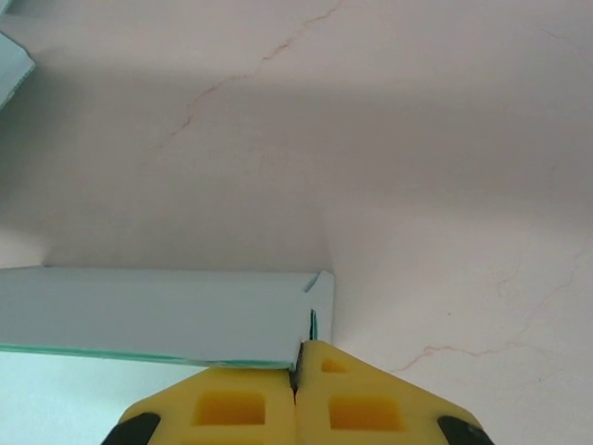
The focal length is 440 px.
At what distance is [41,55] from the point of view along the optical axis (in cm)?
23.8

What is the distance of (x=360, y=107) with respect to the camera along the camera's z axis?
216 mm

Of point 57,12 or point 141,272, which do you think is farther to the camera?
point 57,12

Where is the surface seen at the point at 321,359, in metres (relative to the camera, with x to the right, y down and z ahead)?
(0.005, 0.026, 0.084)

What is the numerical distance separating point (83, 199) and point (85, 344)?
0.153 metres

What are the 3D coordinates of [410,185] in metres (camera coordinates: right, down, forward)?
(0.055, -0.018, 0.211)

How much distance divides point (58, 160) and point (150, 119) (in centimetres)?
5.5

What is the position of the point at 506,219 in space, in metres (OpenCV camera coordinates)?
(0.098, -0.001, 0.205)

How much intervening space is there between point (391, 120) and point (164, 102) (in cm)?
11.7

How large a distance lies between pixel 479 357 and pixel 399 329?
3.8 centimetres

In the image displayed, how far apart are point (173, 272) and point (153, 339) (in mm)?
121

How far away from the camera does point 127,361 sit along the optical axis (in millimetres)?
95

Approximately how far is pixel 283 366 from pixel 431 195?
5.98 inches

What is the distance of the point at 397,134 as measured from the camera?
21.3cm

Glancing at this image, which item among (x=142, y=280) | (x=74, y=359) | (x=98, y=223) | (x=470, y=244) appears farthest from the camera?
(x=98, y=223)

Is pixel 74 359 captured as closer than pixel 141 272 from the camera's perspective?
Yes

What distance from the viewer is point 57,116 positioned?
234 mm

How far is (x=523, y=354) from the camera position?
0.201 metres

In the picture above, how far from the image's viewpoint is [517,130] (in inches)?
8.15

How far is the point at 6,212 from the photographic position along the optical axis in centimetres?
23.4

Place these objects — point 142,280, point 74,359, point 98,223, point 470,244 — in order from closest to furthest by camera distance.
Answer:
point 74,359 < point 142,280 < point 470,244 < point 98,223

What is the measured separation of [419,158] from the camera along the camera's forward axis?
0.211m

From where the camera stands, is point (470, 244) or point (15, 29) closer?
point (470, 244)
